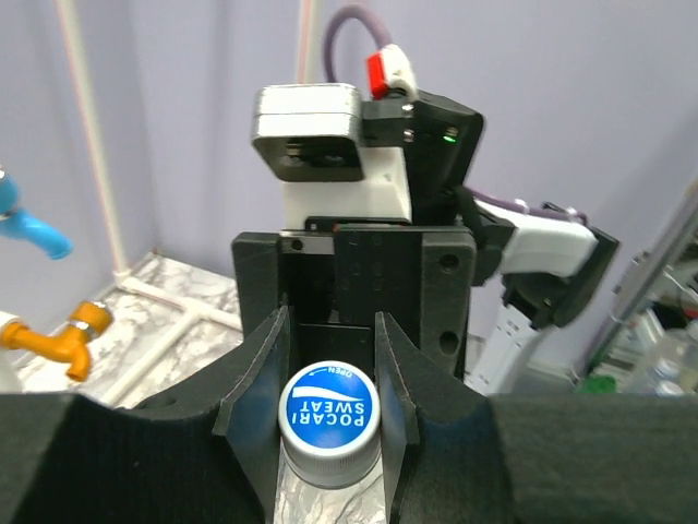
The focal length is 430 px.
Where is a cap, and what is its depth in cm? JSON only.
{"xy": [328, 406], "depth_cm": 12.1}
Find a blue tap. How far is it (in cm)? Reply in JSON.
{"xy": [17, 223], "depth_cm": 32.6}
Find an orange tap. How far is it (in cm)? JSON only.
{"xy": [91, 319], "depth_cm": 44.9}
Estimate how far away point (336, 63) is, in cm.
73.1
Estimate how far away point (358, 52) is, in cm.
71.3
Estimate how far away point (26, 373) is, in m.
0.727
